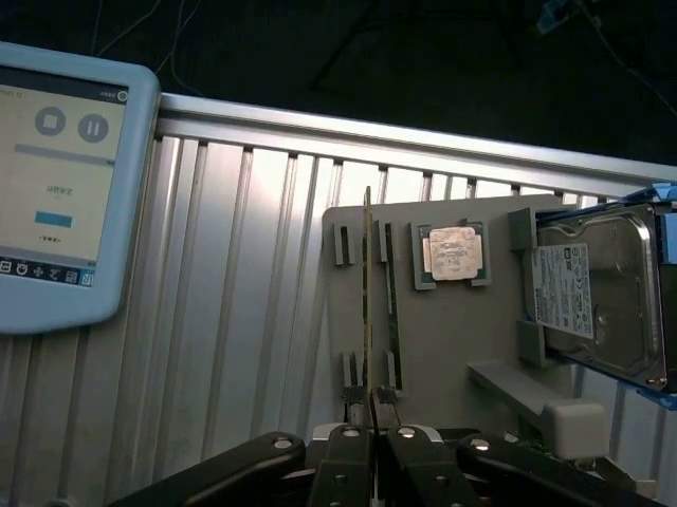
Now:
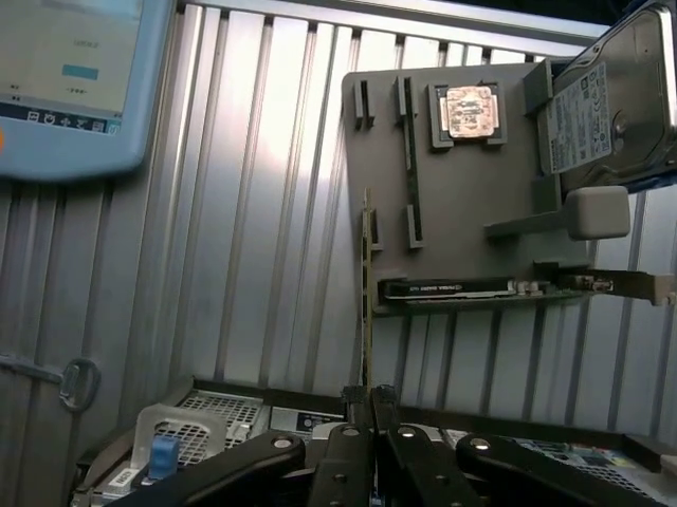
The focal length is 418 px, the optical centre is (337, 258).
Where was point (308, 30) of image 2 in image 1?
[288, 158]
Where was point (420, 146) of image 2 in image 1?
[402, 285]
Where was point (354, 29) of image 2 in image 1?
[336, 159]
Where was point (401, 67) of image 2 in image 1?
[384, 200]
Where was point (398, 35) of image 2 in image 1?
[380, 165]
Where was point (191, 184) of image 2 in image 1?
[170, 321]
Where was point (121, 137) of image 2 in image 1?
[95, 288]
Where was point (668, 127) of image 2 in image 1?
[648, 348]
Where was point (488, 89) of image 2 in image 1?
[472, 229]
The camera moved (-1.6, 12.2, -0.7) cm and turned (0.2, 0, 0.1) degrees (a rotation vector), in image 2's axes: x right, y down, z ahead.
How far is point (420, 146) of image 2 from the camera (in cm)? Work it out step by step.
Match in image 1: (402, 285)
Lens distortion: small
Corrected for the turn = (402, 285) rotated by (-0.2, 0, -0.1) degrees = (402, 286)
Parallax in y = 286 - 146 = 140 px
Pixels from centre = 286 - 258 = 28 px
Depth = (focal length * move down - pixels from centre * move ahead) / parallax = (418 * 12.2 - 28 * (-0.7)) / 140 = (5099.6 - (-19.6)) / 140 = 5119.2 / 140 = 36.6 cm
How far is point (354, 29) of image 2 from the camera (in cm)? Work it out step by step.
Match in image 1: (336, 159)
Lens distortion: small
Corrected for the turn = (336, 159) rotated by (-0.2, 0, -0.1) degrees = (336, 161)
Parallax in y = 161 - 29 = 132 px
Pixels from centre = 161 - 258 = -97 px
Depth = (focal length * move down - pixels from centre * move ahead) / parallax = (418 * 12.2 - (-97) * (-0.7)) / 132 = (5099.6 - 67.9) / 132 = 5031.7 / 132 = 38.1 cm
